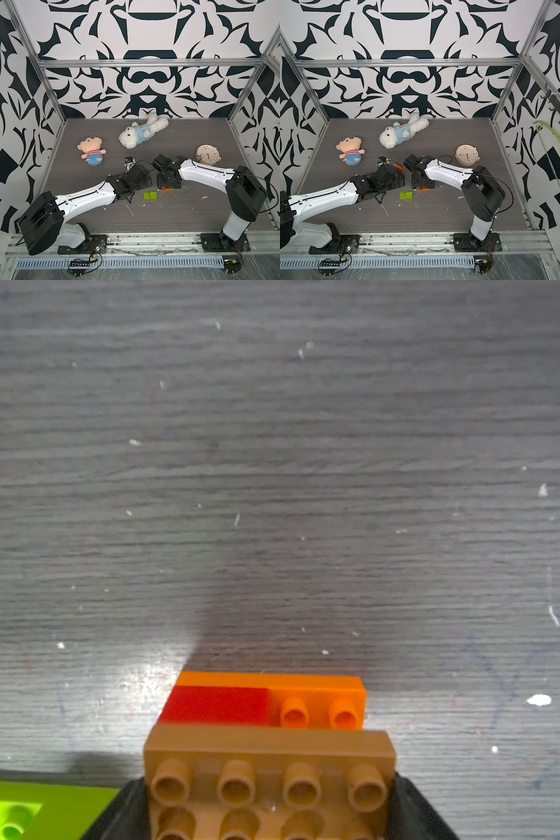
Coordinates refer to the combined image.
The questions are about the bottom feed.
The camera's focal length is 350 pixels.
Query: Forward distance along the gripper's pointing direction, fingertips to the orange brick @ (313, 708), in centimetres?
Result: The approach depth from the fingertips to the orange brick @ (313, 708) is about 2.0 centimetres.
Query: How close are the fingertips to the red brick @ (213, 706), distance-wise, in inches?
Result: Distance from the claw tips to the red brick @ (213, 706) is estimated at 1.1 inches.
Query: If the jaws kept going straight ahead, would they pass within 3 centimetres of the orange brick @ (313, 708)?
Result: yes
